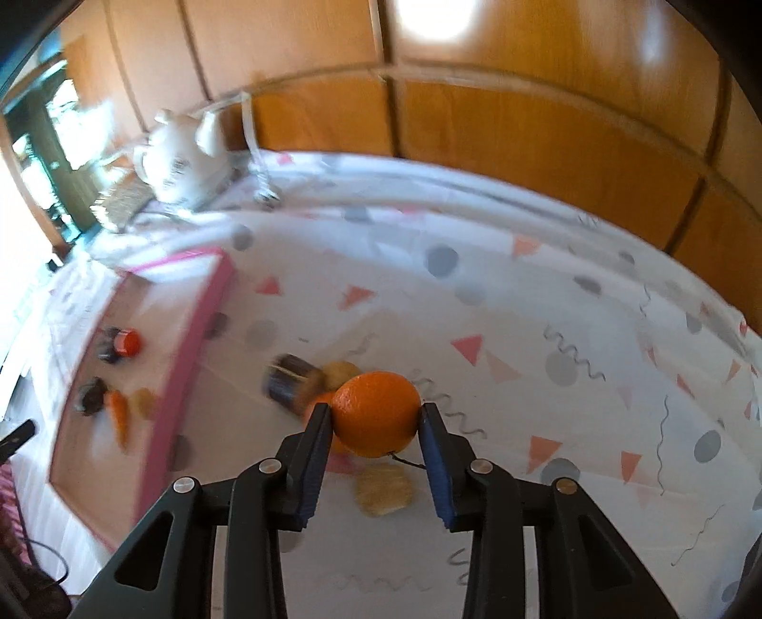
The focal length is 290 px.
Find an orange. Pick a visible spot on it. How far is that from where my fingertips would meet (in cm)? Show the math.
Where the fingertips would meet: at (376, 412), depth ≈ 12.9 cm
Orange: at (374, 407), depth ≈ 11.1 cm
Forward = object depth - fingertip depth = 11.1 - 12.9 = -1.8 cm
Right of the fingertips ≈ -0.1 cm
Down from the fingertips ≈ -0.8 cm
Total distance = √(forward² + right² + down²) = √((-1.8)² + (-0.1)² + (-0.8)²) = 2.0 cm
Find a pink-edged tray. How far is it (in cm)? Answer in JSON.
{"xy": [170, 297], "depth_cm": 27.4}
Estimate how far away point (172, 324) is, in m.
0.25
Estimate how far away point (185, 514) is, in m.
0.05
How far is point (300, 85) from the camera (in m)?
0.30
